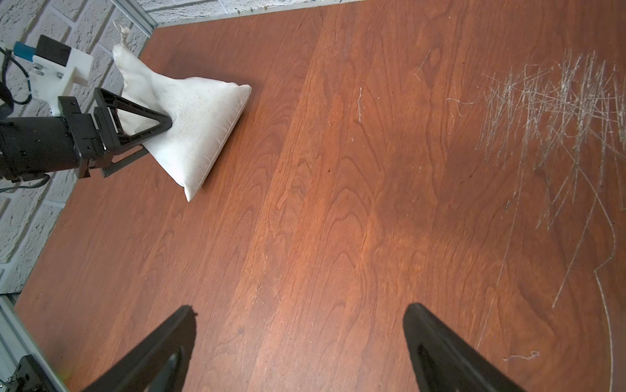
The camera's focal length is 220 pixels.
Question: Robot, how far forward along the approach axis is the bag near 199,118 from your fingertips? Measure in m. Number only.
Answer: 0.27

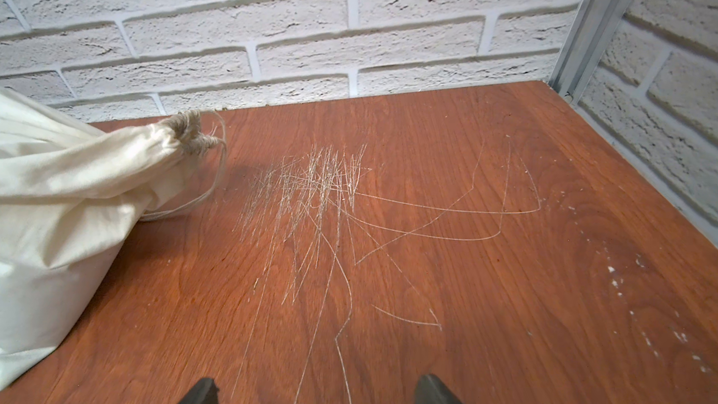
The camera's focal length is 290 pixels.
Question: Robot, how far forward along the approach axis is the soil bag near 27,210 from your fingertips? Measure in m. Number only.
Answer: 0.07

